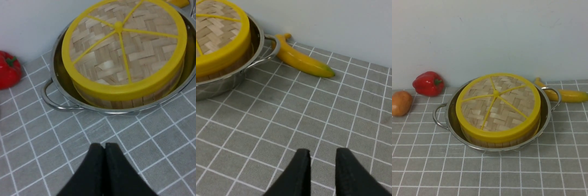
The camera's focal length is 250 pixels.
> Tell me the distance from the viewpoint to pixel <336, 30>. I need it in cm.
About 57.6 centimeters.
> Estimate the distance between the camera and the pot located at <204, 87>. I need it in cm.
About 43.0 centimeters.
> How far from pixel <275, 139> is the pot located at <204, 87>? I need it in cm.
About 14.9 centimeters.
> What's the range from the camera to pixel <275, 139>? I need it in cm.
About 43.2 centimeters.
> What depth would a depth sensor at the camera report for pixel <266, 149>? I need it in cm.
About 41.8 centimeters.
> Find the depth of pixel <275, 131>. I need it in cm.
About 44.3 centimeters.
